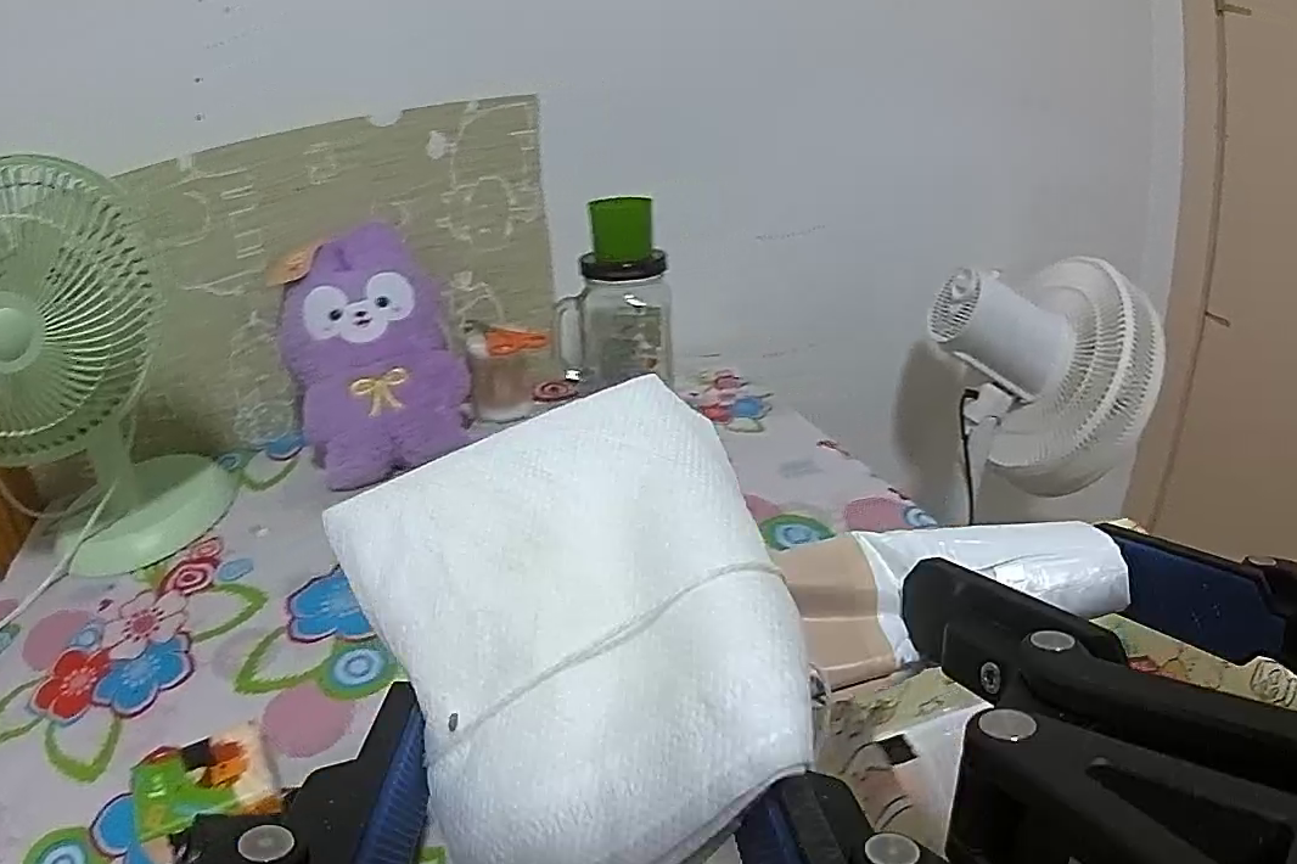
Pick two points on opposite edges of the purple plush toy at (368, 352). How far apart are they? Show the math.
True size ≈ 12.5 cm
Edge pixels: (295, 380), (439, 327)
Apparent size = √((439 − 295)² + (380 − 327)²) = 153 px
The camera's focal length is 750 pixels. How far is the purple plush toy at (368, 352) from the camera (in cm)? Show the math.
Distance from the camera = focal length × true size ÷ apparent size = 750 × 12.5 ÷ 153 = 61.3 cm
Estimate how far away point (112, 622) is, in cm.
45.2
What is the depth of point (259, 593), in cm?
47.0
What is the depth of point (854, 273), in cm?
78.7
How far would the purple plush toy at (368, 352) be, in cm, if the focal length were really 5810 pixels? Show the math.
Distance from the camera = focal length × true size ÷ apparent size = 5810 × 12.5 ÷ 153 = 474.7 cm
